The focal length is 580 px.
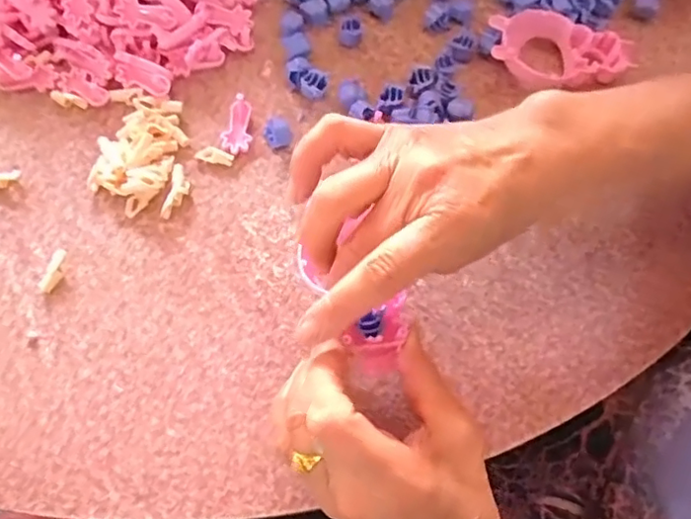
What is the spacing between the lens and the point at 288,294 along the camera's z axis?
34.7cm

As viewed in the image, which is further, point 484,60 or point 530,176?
point 484,60

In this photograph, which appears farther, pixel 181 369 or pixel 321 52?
pixel 321 52

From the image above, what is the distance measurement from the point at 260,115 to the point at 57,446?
0.792ft

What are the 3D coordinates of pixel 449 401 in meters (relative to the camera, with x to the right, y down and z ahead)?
(0.050, 0.069, 0.280)

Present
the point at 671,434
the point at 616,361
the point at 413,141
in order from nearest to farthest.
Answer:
1. the point at 413,141
2. the point at 671,434
3. the point at 616,361

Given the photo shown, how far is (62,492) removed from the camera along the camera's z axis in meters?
0.29

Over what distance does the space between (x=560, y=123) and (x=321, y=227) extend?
0.13 meters

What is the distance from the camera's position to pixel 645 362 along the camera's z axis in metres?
0.34

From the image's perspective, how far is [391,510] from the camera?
0.24 meters

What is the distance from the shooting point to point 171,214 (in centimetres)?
36.6

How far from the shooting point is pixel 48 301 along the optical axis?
0.34 metres

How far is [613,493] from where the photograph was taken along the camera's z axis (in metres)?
0.33

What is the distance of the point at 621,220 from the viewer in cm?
37.9

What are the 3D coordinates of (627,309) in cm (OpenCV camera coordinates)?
(16.8, 3.0, 35.2)

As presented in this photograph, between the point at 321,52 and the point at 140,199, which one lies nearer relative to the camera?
the point at 140,199

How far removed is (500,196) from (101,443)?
23.9 centimetres

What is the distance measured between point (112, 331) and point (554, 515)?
0.28m

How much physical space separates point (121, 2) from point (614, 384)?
1.302ft

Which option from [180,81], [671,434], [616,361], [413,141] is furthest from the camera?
[180,81]

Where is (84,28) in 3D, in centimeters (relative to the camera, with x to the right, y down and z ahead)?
(-18.0, -15.9, 40.0)

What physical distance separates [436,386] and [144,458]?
0.16 metres

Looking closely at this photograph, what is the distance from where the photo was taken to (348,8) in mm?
450
